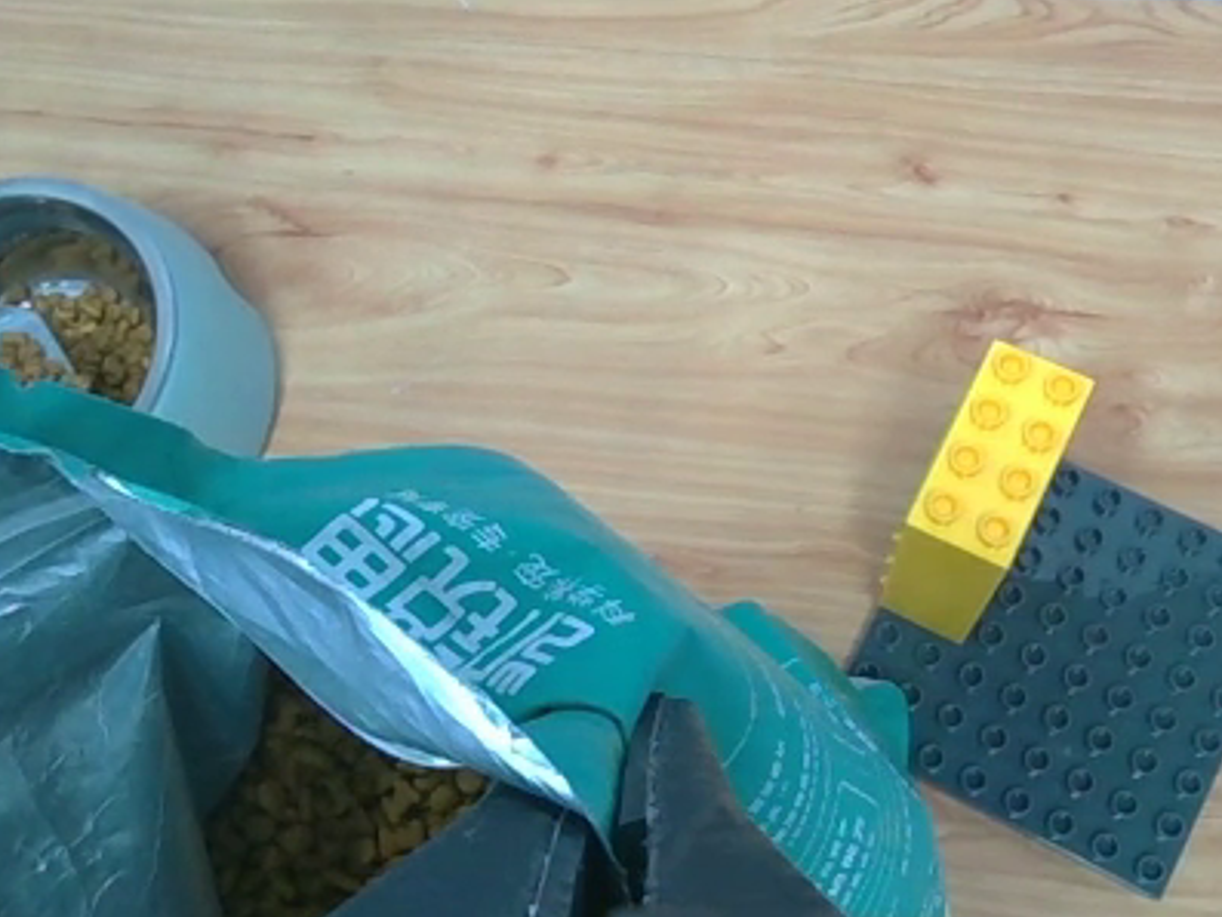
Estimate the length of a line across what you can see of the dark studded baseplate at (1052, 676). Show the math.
Physical span ≈ 12.7 cm
Endpoints: (989, 814), (1136, 496)
Span in the image = √((1136 − 989)² + (814 − 496)²) = 350 px
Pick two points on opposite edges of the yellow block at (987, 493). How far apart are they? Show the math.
Physical span ≈ 3.1 cm
Endpoints: (932, 467), (1033, 514)
Span in the image = √((1033 − 932)² + (514 − 467)²) = 111 px
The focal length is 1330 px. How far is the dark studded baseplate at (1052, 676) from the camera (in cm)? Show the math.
Depth = focal length × physical span / span in the image = 1330 × 12.7 / 350 = 48.3 cm
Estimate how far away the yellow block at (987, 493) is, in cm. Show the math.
Depth = focal length × physical span / span in the image = 1330 × 3.1 / 111 = 37.1 cm
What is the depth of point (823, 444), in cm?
50.0
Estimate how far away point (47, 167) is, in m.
0.56
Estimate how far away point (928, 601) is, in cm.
43.9
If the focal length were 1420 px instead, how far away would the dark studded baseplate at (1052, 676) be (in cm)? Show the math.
Depth = focal length × physical span / span in the image = 1420 × 12.7 / 350 = 51.5 cm
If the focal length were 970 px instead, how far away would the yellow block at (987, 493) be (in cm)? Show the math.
Depth = focal length × physical span / span in the image = 970 × 3.1 / 111 = 27.1 cm
